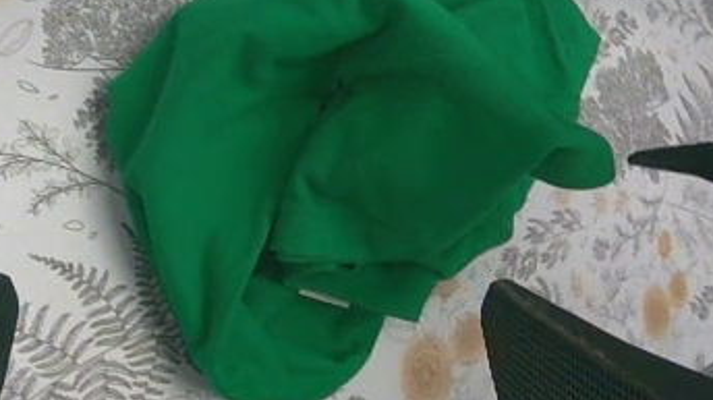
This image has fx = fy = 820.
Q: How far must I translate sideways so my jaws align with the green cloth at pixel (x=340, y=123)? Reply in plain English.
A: For the green cloth at pixel (x=340, y=123): 0.037 m to the right.
